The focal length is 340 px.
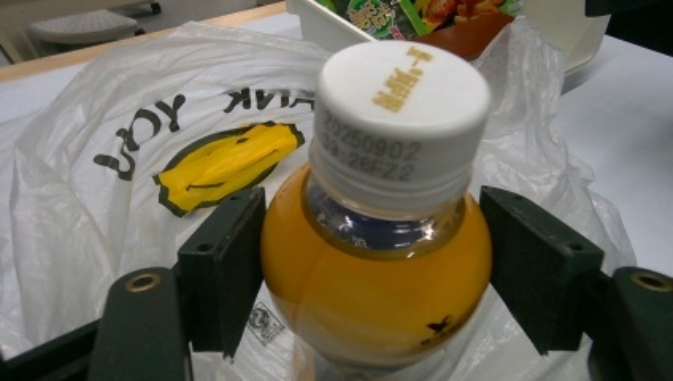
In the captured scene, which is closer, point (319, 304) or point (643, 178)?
point (319, 304)

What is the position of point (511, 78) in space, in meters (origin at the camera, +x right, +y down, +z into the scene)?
(0.112, -0.071, 0.217)

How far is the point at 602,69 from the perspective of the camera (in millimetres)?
398

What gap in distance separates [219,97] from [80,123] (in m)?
0.09

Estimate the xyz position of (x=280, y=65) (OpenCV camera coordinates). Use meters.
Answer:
(-0.036, -0.081, 0.224)

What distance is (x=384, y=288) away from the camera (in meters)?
0.07

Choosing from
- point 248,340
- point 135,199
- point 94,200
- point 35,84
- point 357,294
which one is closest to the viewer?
point 357,294

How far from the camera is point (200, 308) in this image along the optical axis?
2.69 inches

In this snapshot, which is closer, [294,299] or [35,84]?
[294,299]

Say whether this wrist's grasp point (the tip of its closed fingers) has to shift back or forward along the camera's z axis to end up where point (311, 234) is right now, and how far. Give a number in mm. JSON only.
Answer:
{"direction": "back", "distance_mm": 42}

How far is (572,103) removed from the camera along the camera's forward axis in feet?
1.14

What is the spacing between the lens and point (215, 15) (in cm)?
182.4

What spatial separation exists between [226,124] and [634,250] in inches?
11.47

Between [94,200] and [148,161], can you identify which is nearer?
[94,200]

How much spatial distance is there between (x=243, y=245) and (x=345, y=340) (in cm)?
3.1

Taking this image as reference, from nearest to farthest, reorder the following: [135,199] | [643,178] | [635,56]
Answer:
[135,199] → [643,178] → [635,56]

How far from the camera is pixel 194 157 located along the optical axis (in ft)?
0.77

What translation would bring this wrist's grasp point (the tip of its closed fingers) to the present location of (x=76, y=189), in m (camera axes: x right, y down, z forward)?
(-0.133, -0.007, 0.048)

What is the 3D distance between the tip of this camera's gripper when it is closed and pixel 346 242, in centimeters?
4.6

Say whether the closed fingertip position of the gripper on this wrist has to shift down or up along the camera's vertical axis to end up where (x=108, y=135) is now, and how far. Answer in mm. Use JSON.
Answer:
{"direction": "up", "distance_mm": 34}

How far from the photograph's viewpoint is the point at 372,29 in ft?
1.14

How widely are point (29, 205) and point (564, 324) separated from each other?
188 millimetres

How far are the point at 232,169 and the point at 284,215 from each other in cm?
18.7

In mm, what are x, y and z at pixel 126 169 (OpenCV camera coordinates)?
(-111, -11, 181)

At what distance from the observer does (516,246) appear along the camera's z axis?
81mm

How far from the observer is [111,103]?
0.17m
